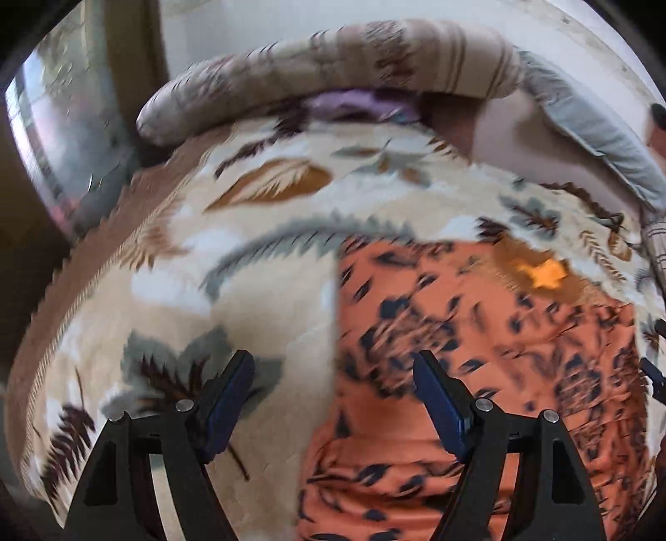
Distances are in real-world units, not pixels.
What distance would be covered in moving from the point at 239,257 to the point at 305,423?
0.550ft

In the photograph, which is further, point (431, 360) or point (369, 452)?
point (369, 452)

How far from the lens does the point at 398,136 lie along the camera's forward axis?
1.289ft

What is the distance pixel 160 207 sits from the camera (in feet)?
0.991

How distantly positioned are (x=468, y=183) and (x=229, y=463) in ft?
1.514

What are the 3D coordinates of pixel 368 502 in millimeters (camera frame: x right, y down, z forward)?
(21, 127, 110)

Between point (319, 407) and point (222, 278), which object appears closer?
point (319, 407)

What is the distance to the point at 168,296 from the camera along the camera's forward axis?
8.39 inches

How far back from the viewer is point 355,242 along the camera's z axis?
0.732ft

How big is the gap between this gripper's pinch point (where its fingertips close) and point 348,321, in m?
0.055

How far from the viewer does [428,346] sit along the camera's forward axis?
0.168 m

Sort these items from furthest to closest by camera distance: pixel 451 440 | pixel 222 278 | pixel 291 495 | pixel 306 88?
pixel 306 88, pixel 222 278, pixel 291 495, pixel 451 440

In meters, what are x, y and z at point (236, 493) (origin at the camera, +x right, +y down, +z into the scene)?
(-0.063, 0.136, 0.118)

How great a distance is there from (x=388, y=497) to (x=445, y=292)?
157 mm

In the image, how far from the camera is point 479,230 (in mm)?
279

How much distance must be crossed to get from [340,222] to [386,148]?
211mm

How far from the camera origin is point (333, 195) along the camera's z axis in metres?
0.298

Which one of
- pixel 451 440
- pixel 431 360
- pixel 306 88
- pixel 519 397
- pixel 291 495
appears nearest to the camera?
pixel 451 440

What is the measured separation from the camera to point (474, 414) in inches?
2.62

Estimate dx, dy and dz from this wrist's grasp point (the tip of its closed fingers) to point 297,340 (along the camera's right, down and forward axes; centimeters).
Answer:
(-2.6, 0.6, 6.1)

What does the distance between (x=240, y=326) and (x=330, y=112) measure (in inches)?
14.99

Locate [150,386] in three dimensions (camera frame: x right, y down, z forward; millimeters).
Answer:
(-146, 81, 156)

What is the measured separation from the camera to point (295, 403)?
0.162 metres

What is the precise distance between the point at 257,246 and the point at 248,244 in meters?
0.011

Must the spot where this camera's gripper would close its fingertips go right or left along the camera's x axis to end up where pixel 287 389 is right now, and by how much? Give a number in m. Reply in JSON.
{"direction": "left", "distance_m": 0.031}

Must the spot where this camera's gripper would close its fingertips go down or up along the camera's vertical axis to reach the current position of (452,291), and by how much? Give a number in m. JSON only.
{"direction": "up", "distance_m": 0.030}

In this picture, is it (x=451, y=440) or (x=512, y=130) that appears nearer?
(x=451, y=440)
